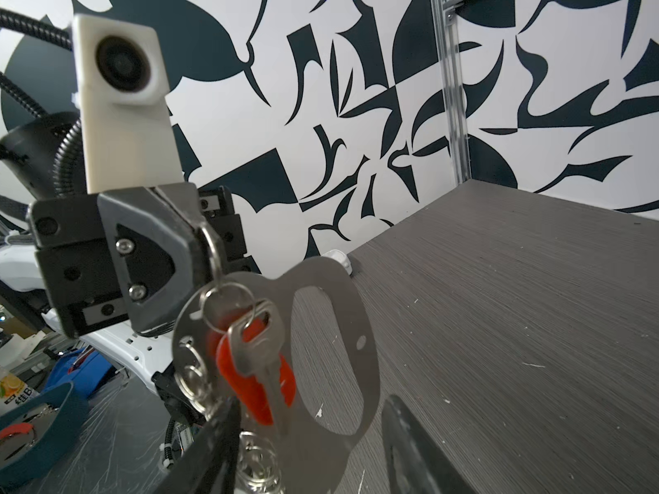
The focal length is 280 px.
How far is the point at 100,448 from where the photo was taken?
486mm

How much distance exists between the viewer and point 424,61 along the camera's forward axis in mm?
697

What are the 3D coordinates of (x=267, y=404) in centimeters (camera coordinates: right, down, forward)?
(-2.1, 4.9, 9.1)

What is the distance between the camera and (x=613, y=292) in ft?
1.341

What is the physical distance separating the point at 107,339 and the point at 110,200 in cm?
36.3

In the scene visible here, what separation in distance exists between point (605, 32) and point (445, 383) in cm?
55.9

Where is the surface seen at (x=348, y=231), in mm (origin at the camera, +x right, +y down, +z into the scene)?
(50, -41, 785)

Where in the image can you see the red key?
(261, 355)

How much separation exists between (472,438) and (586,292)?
0.880ft

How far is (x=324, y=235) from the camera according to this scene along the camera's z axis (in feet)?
2.498

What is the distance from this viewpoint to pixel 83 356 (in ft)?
2.418

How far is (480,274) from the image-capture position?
51.3cm

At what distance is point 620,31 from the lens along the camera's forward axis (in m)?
0.448

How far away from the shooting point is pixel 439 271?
0.554 metres

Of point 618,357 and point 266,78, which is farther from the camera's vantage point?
point 266,78

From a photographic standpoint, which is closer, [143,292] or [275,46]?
[143,292]

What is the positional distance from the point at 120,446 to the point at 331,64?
2.709 feet

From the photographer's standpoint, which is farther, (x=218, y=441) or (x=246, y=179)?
(x=246, y=179)
